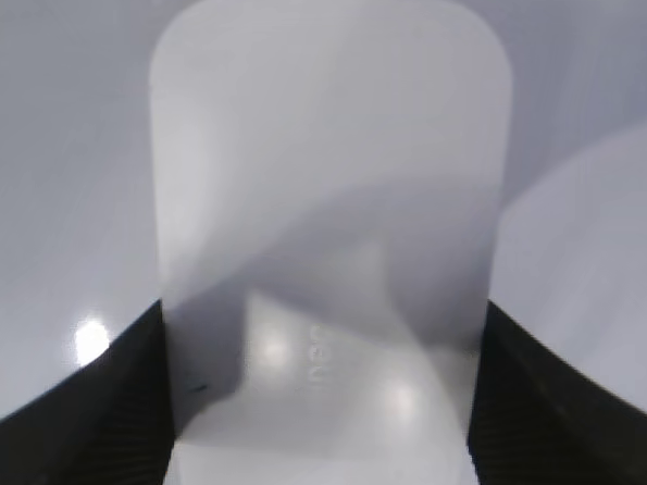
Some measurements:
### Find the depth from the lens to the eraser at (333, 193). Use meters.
approx. 0.096 m

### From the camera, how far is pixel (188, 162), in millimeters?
approx. 94 mm

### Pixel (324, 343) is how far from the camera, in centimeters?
approx. 10.5 cm

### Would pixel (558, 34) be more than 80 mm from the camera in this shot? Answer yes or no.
yes

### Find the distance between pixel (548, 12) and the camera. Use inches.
approx. 5.3 in

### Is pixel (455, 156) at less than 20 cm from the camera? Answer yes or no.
yes

